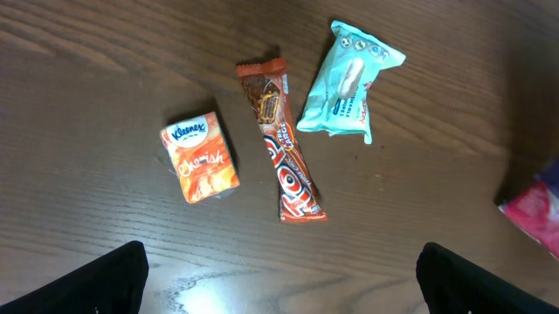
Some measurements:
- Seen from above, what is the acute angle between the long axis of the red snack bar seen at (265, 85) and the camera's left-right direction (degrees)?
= 75
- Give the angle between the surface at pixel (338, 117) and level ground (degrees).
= 40
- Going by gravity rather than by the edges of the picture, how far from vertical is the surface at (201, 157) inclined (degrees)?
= 83
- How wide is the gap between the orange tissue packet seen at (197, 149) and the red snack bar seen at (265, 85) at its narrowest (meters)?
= 0.033
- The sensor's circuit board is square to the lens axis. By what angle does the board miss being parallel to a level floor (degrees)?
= 16
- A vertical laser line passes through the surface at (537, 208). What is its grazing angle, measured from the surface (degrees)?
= 14
